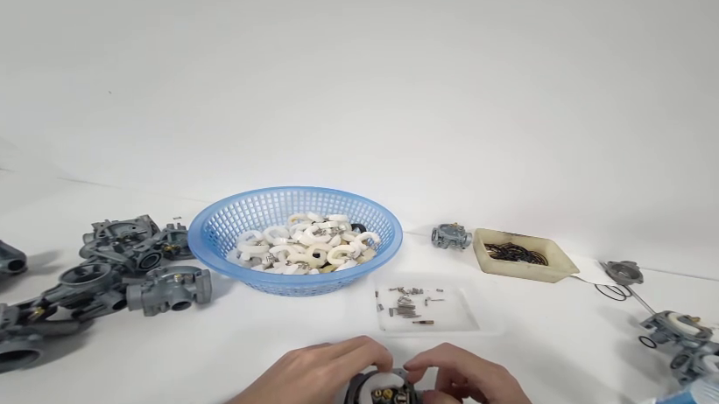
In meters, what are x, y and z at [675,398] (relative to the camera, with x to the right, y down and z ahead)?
(0.310, 0.256, 0.217)

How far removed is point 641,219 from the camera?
2.342ft

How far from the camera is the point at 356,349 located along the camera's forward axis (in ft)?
0.72

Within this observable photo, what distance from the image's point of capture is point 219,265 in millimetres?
319

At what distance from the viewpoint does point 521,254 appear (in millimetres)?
518

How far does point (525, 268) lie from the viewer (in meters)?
0.45

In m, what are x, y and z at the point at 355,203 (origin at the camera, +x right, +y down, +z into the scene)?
(-0.004, 0.005, 0.515)

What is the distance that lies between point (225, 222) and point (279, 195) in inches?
4.33

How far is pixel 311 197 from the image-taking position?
53.3 cm

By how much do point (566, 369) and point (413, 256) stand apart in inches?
11.42

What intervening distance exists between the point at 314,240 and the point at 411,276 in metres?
0.18

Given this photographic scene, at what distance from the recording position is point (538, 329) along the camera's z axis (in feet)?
1.17

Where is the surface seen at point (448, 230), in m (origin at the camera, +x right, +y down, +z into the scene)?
(0.179, 0.075, 0.517)

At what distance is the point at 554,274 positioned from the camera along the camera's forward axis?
44.4 cm

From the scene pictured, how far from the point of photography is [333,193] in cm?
52.8

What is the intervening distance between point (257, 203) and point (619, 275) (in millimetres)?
734
